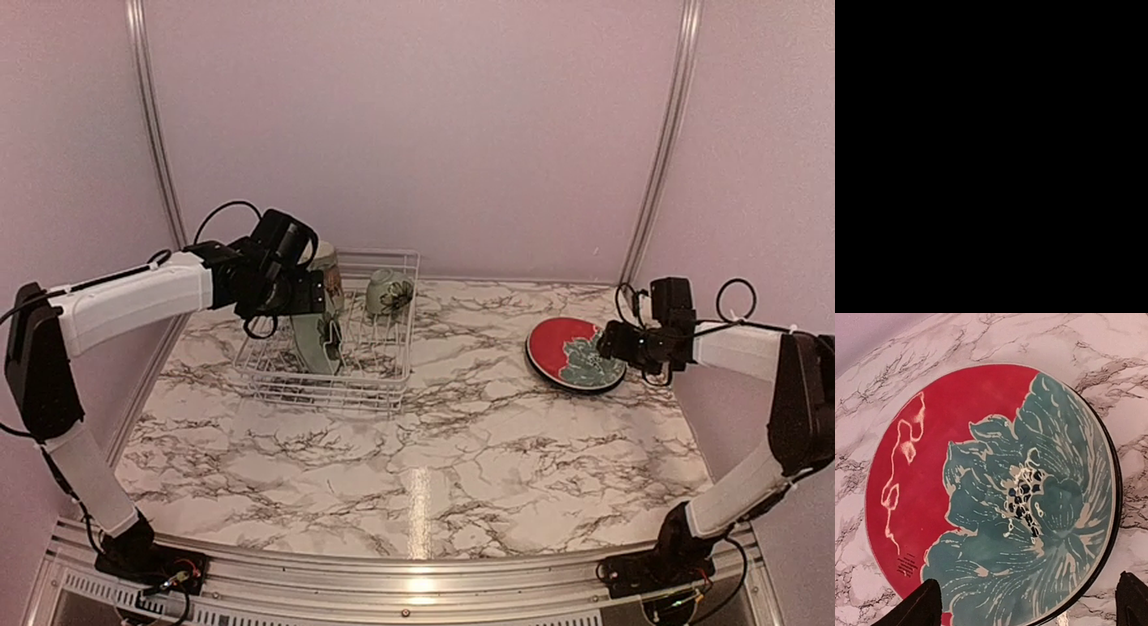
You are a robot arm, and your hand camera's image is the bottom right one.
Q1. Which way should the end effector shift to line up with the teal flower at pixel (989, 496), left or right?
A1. Left, judging by the image.

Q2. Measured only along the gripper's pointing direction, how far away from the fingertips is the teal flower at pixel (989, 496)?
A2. Still 3.5 in.

